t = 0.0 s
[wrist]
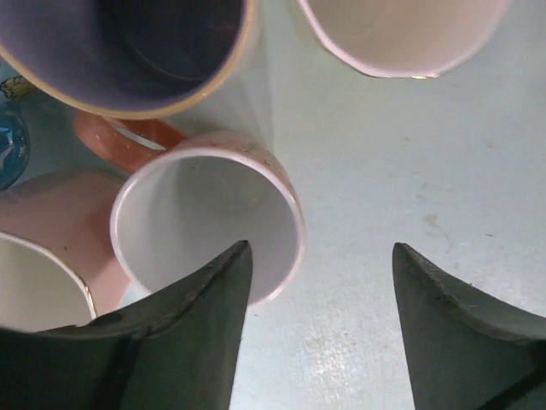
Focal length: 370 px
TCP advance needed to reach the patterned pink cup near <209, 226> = 0.063 m
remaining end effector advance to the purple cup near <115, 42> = 0.117 m
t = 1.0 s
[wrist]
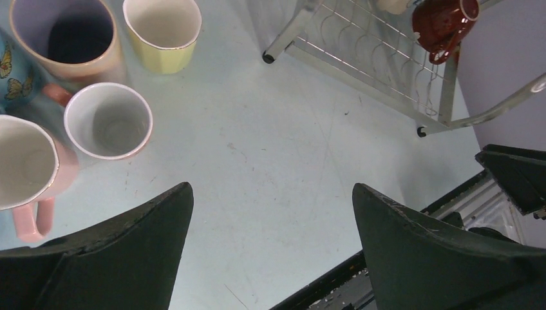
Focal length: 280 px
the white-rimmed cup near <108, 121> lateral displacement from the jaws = 0.218 m left
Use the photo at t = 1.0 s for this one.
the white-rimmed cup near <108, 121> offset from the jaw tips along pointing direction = 0.187 m
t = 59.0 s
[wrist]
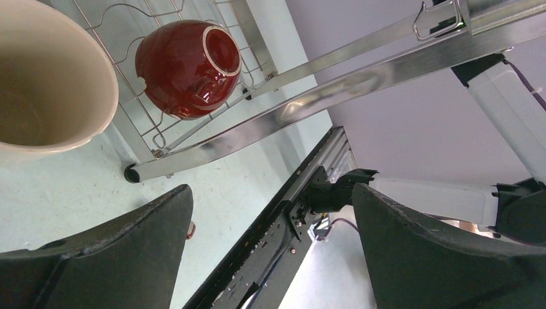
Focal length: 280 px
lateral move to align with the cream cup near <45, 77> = 0.180 m left
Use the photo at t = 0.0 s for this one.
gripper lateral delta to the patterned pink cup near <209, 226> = 0.075 m left
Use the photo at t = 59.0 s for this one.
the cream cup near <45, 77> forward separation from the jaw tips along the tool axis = 0.106 m
